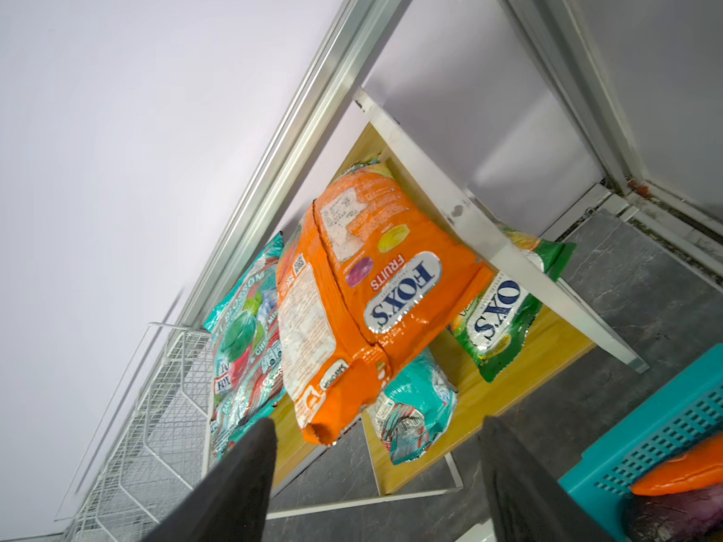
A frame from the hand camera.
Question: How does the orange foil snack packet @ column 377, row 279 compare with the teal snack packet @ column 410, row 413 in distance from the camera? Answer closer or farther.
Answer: closer

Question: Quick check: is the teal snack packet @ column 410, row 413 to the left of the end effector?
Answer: no

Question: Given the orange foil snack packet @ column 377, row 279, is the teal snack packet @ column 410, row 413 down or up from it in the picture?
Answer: down

